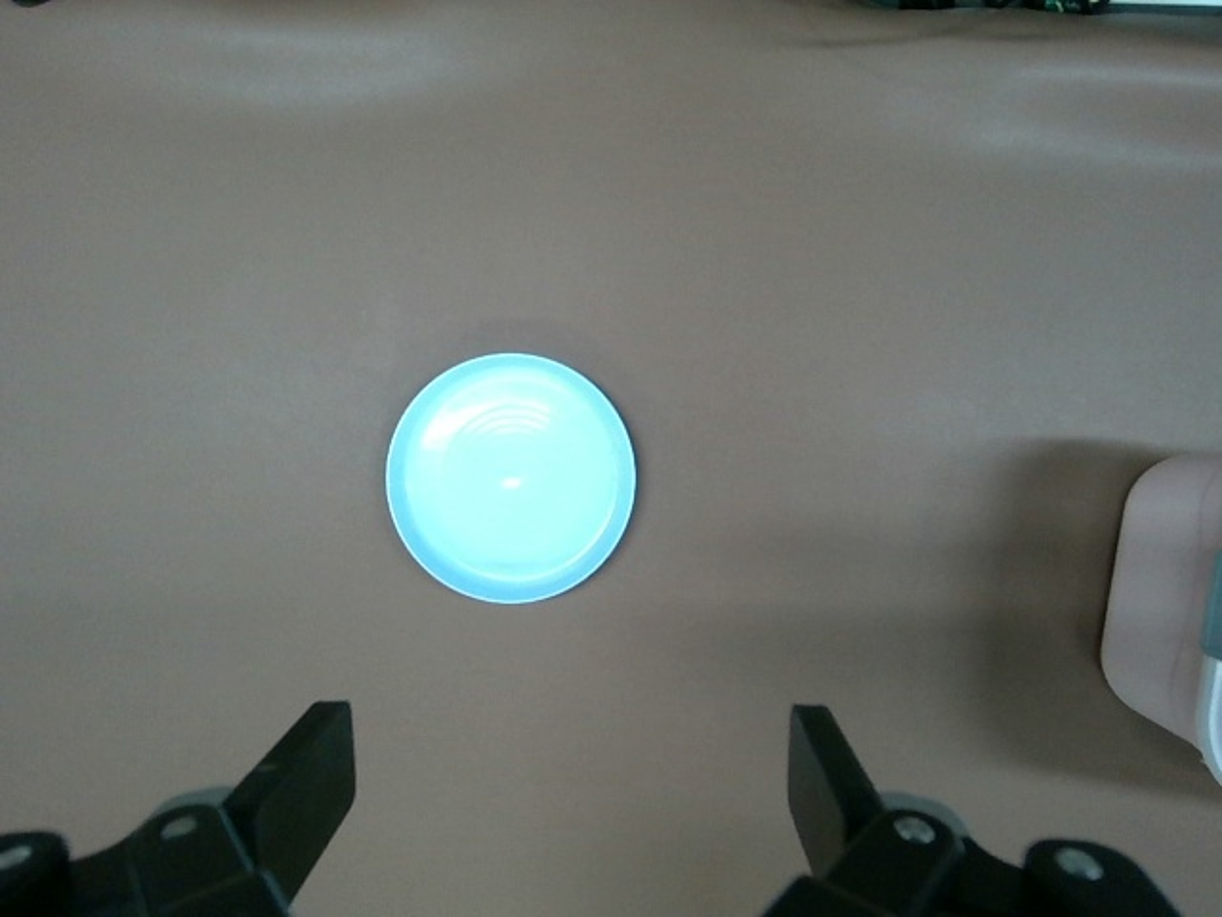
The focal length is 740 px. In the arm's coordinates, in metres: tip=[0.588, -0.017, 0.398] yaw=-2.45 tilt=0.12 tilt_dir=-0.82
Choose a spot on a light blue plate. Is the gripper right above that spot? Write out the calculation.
Light blue plate: at (510, 469)
Spot straight below the gripper: (609, 564)
Error right in the image ≈ -0.074 m
Error up in the image ≈ 0.074 m
Image right, in the arm's axes = (cos(yaw), sin(yaw)) = (cos(-2.45), sin(-2.45)) = (-0.770, -0.638)
Image up, in the arm's axes = (-sin(yaw), cos(yaw)) = (0.638, -0.770)
Move = error right × image right + error up × image up = -0.074 × (-0.770, -0.638) + 0.074 × (0.638, -0.770) = (0.104, -0.010) m
New position = tip + move = (0.588, -0.017) + (0.104, -0.010) = (0.692, -0.027) m
Length of the move = √(0.104² + (-0.010)²) = 0.104 m
Lined up (within 0.02 m)? 0.104 ≥ 0.02, so no
